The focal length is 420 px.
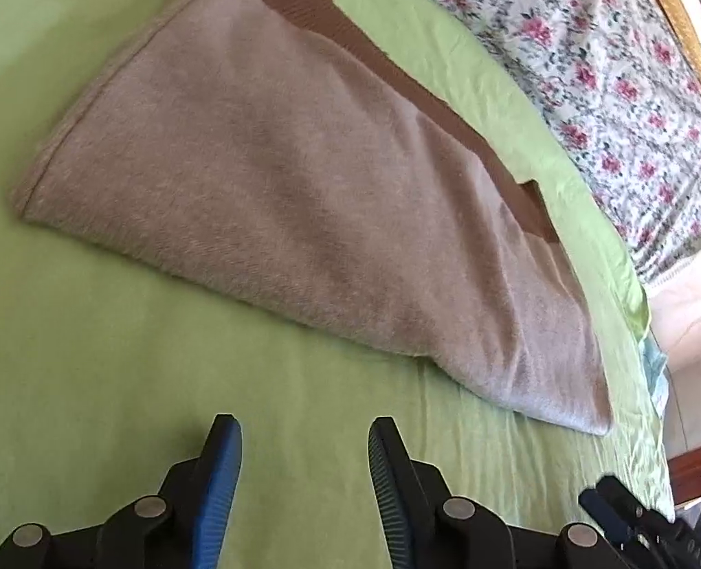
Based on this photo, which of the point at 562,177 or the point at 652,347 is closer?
the point at 562,177

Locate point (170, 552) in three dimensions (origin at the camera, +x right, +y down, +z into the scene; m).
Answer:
(-0.032, 0.050, 0.062)

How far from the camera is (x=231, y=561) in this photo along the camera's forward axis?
0.110 metres

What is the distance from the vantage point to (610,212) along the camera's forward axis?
0.747m

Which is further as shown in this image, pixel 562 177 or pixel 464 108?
pixel 562 177

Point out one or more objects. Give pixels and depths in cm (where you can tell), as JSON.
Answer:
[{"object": "brown ribbed band", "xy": [382, 56]}, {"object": "beige knit garment", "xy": [313, 173], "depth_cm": 20.8}]

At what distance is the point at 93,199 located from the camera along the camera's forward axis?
120 mm

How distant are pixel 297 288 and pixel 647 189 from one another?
2.896ft

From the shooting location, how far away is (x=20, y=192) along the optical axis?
0.104m

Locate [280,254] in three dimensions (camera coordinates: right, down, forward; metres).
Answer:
(-0.028, -0.012, 0.169)

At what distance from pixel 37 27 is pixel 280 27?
161mm

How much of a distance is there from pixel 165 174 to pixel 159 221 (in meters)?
0.023

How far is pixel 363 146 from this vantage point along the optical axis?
0.796 feet

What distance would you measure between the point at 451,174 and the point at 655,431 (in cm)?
74.5

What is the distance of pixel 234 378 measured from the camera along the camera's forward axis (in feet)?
0.465

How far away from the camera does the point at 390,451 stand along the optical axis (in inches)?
3.93

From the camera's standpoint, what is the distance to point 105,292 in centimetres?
12.0

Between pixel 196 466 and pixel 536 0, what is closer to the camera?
pixel 196 466
